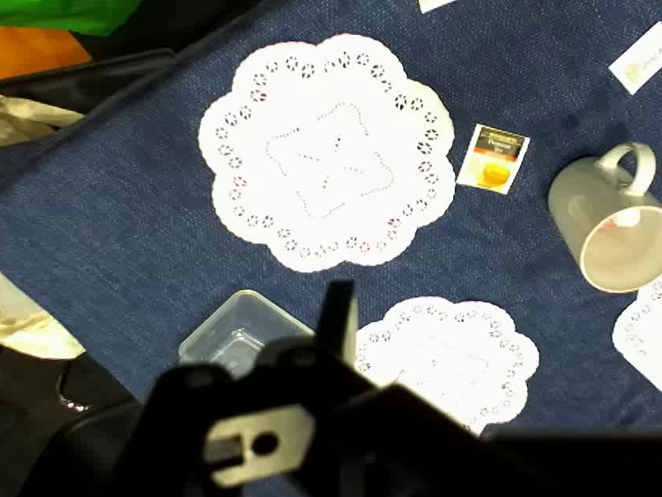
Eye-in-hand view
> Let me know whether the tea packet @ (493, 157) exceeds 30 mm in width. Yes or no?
yes
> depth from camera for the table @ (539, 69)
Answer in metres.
0.541 m
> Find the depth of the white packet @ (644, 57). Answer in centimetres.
54.2 cm
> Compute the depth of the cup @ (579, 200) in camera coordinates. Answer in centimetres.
53.7 cm
